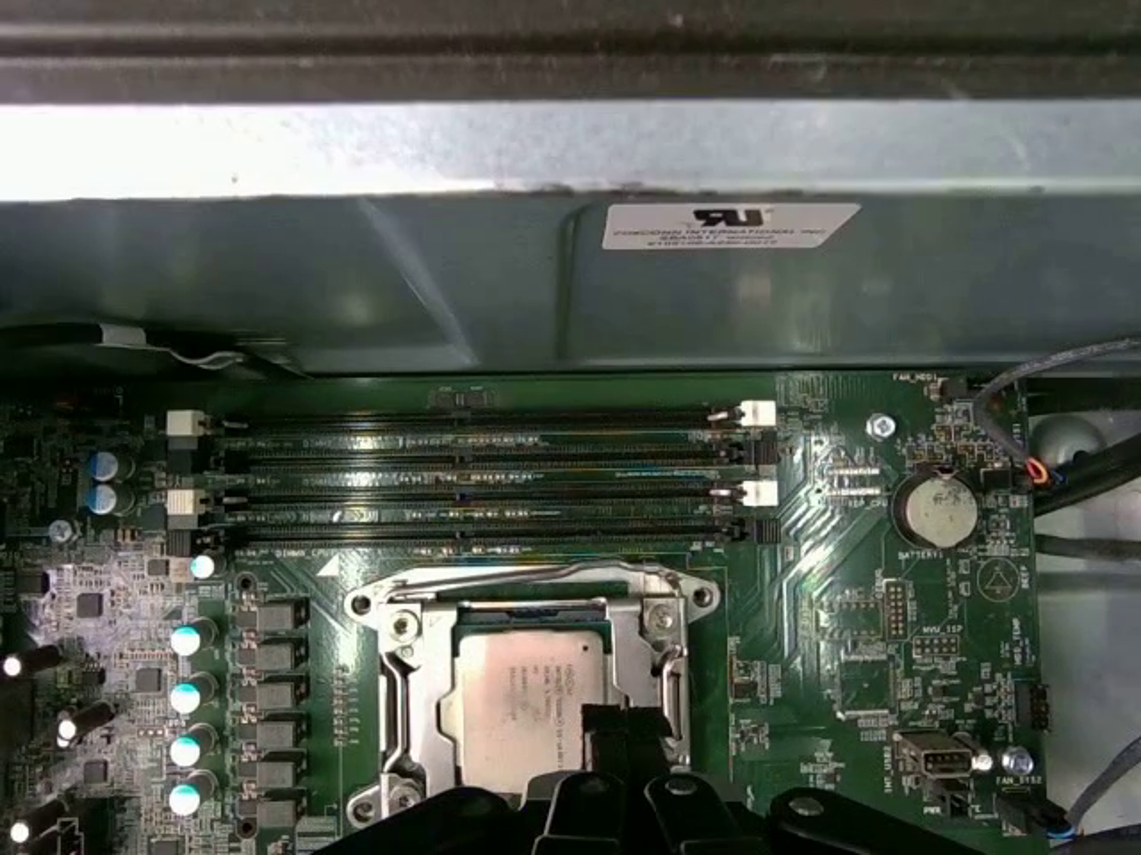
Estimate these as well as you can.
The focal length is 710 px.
Question: gripper aperture needed for the coin battery at [936, 510] in m?
Answer: 0.022 meters

Question: How far is the coin battery at [936, 510] to the cpu cover at [407, 684] in m?
Answer: 0.152 meters

